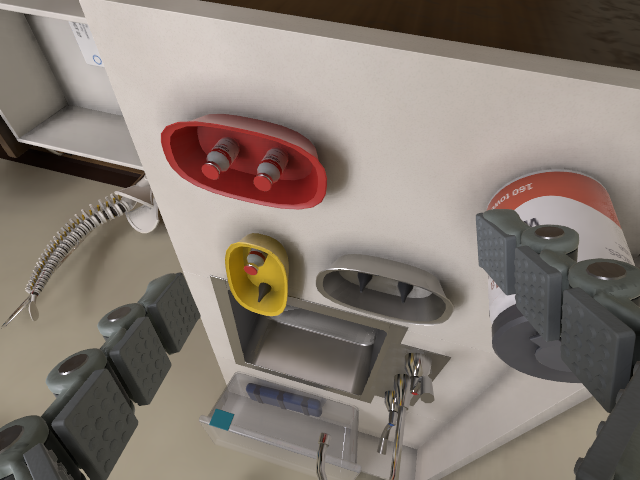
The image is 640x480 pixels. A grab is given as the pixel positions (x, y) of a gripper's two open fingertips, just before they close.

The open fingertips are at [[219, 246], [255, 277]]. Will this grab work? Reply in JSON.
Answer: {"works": true}

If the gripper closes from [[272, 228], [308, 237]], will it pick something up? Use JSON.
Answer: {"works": false, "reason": "finger_hits_object"}

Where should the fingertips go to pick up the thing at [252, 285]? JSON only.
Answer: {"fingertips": [[221, 261], [254, 268]]}

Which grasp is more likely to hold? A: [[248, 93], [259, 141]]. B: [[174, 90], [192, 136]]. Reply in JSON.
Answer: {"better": "A", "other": "slips"}

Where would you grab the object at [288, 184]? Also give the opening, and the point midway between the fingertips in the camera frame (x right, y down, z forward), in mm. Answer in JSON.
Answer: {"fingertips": [[240, 92], [246, 139]], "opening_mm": 55, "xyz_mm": [-82, -131, 396]}

